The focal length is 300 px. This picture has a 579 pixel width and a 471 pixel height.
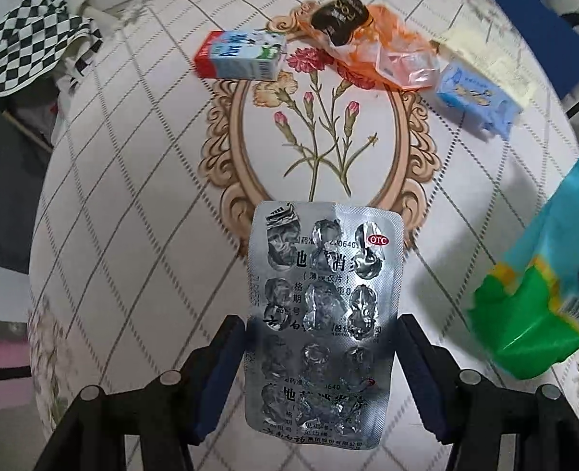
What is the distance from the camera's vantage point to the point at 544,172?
23.0 cm

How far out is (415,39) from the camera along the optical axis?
0.256 meters

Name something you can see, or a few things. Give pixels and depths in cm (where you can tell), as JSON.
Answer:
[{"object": "orange wrapper", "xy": [379, 44], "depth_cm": 24.9}, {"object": "small milk carton", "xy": [242, 54], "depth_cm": 25.3}, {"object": "round table", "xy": [124, 204], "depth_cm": 24.5}, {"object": "silver blister pack", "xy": [323, 309], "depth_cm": 11.9}, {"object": "blue wrapper", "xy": [476, 100], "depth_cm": 22.5}, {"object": "checkered cloth", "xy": [23, 50]}]

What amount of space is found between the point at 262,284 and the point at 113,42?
45.4cm

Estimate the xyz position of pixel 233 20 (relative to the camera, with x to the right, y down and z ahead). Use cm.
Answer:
(-8.0, -27.6, 30.3)

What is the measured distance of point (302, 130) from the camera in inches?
9.90

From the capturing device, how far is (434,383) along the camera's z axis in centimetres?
7.5

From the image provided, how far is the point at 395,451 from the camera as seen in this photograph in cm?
18.0

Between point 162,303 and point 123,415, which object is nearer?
point 123,415

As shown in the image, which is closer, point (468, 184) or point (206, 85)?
point (468, 184)

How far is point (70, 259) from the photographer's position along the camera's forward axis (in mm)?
236

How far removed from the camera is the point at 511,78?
0.867 ft

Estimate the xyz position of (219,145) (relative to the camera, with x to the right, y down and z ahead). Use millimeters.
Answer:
(-64, -81, 253)

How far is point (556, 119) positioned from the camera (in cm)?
24.8

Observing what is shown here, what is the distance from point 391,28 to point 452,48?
9.7 cm

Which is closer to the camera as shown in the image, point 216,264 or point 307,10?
point 216,264

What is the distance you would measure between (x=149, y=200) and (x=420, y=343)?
0.240 meters

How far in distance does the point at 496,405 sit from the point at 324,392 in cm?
7.5
